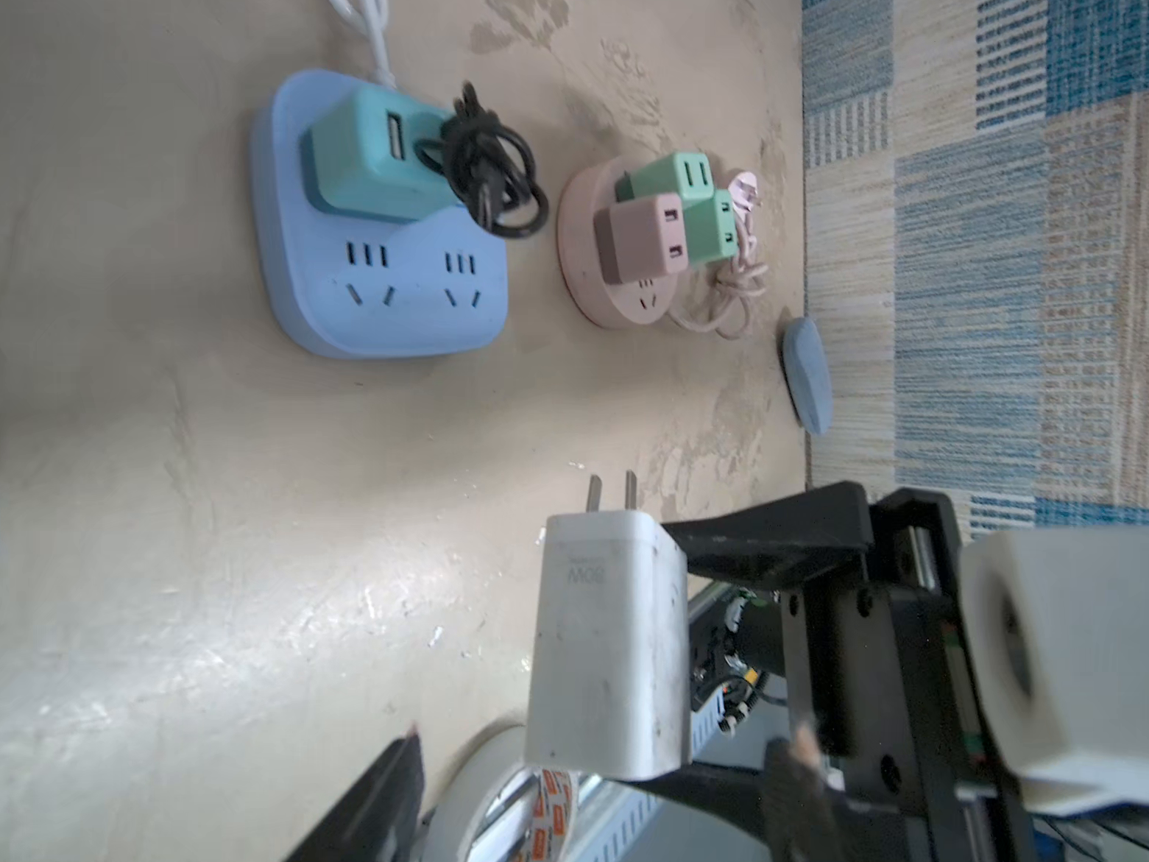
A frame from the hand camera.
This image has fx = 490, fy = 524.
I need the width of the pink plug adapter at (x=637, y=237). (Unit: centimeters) Looks like 5.6 centimeters.
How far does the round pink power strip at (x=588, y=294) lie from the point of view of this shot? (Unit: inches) Estimated at 12.5 inches.
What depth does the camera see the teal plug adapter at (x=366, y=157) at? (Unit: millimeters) It's about 157 millimeters away.
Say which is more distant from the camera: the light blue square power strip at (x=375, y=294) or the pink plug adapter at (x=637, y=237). That's the pink plug adapter.
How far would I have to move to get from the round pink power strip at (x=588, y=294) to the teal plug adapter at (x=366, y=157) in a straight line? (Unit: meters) roughly 0.173 meters
